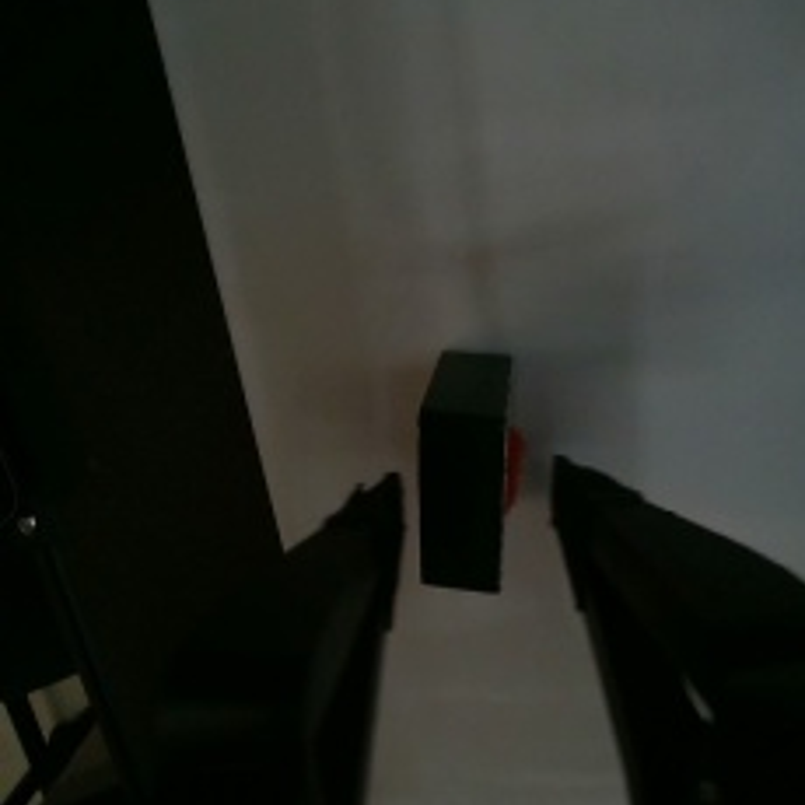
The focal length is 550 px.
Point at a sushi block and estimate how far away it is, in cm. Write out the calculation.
Location: (467, 477)
Edges: (422, 469), (502, 473)
Span in the image = √((502 - 422)² + (473 - 469)²) = 80 px
Physical span ≈ 2.1 cm
Distance = focal length · physical span / span in the image = 550 · 2.1 / 80 = 14.4 cm
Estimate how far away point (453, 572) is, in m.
0.151
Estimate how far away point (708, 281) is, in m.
0.152
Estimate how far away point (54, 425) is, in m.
0.200
